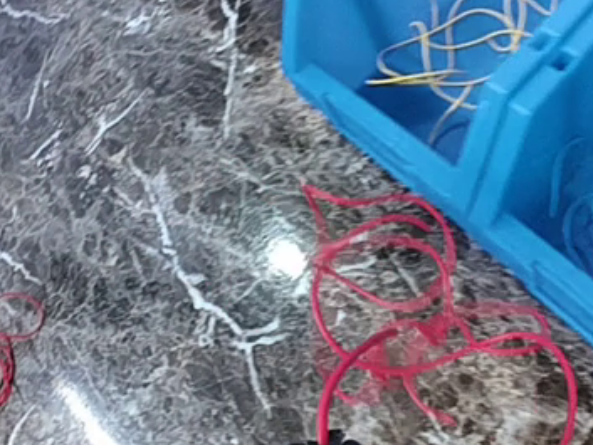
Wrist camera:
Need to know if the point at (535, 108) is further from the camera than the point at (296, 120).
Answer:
no
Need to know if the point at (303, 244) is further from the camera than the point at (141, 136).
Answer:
no
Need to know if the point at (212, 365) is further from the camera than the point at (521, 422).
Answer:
yes
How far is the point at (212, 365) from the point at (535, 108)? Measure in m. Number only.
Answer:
0.237
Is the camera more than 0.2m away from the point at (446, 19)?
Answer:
yes
